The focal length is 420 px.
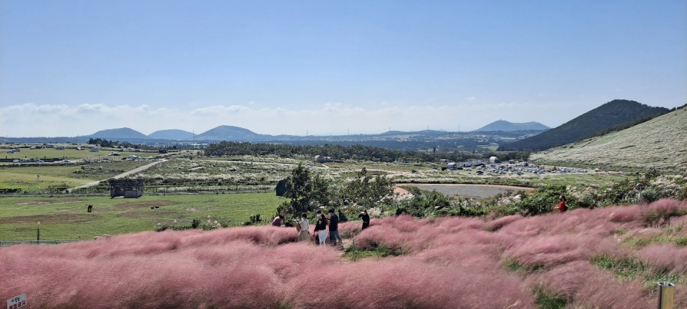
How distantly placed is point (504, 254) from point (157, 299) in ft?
27.8

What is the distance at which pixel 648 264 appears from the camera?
9.39m

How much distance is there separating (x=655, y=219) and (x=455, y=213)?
7775 millimetres

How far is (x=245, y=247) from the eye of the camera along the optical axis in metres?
11.9

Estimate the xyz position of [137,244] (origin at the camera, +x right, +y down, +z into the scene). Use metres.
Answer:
(-7.13, 3.10, 14.48)

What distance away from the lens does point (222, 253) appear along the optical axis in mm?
11094

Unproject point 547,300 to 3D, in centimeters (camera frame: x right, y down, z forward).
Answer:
(396, 283, 815)

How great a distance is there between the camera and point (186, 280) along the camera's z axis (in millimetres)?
8727

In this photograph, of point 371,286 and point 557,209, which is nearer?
point 371,286

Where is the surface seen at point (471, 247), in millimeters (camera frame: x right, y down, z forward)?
(3513, 2534, 11469)

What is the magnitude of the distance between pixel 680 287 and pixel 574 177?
74.3 metres

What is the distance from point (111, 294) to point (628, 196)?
22.5m

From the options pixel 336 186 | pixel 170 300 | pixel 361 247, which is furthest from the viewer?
pixel 336 186

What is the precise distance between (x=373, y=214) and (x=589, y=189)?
13659mm

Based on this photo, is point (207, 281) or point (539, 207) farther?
point (539, 207)

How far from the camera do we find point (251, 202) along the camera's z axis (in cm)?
5022

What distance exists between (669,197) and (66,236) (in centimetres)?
3522

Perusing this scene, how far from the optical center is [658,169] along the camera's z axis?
79.6 meters

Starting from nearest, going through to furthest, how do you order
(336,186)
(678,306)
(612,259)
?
(678,306), (612,259), (336,186)

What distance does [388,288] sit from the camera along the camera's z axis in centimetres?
784

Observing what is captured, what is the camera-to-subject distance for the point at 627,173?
78875 millimetres

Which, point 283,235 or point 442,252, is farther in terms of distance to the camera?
point 283,235

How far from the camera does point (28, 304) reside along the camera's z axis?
26.9 ft
